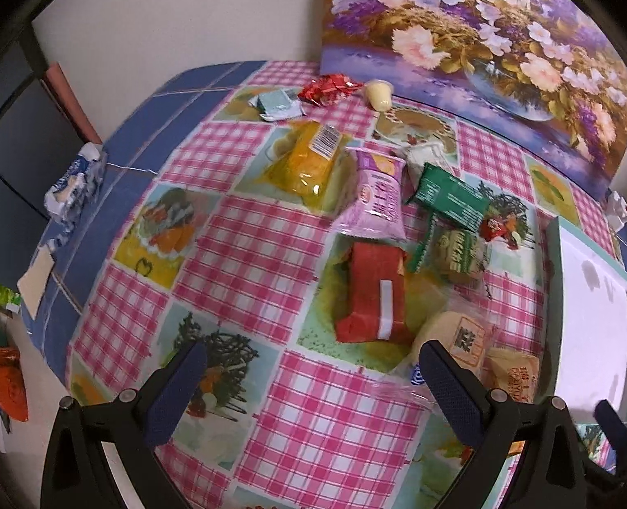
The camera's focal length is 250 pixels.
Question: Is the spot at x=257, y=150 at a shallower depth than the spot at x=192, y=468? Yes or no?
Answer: No.

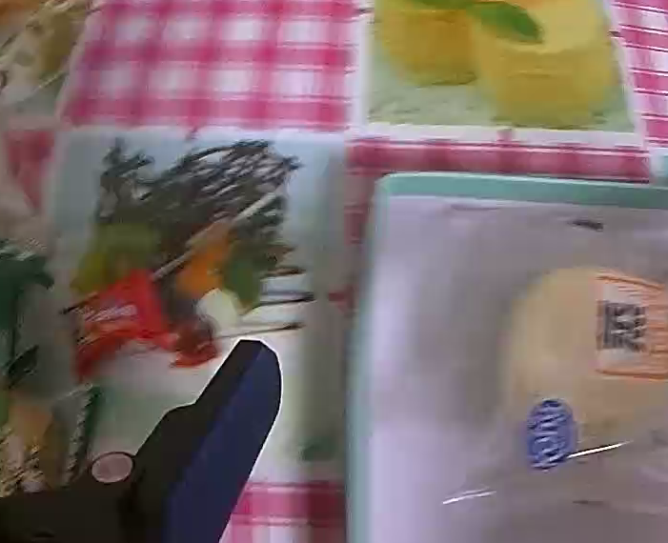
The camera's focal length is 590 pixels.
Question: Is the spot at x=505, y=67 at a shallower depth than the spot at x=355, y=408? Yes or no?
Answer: No.

